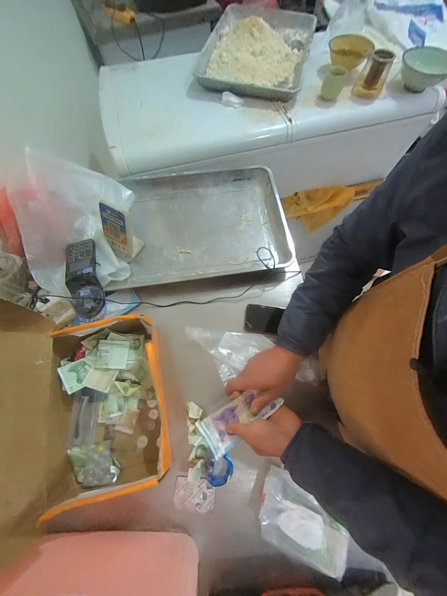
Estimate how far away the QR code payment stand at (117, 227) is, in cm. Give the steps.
Edges: (100, 201), (130, 258)
Physical size ≈ 18.3 cm
Size in pixels = sqrt((130 - 100)^2 + (258 - 201)^2) = 64 px
Focal length ≈ 210 px
Depth = focal length * physical size / size in pixels = 210 * 18.3 / 64 = 60.0 cm
